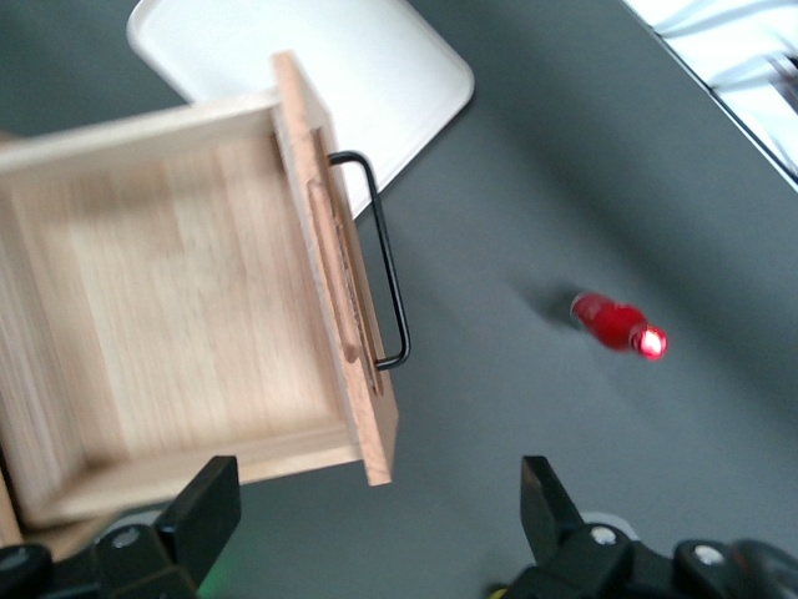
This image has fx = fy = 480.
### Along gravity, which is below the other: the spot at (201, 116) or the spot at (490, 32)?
The one that's lower is the spot at (490, 32).

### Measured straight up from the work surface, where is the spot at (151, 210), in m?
The spot at (151, 210) is 0.207 m above the work surface.

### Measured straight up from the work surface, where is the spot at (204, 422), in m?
The spot at (204, 422) is 0.207 m above the work surface.

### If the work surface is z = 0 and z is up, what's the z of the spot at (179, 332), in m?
The spot at (179, 332) is 0.207 m above the work surface.

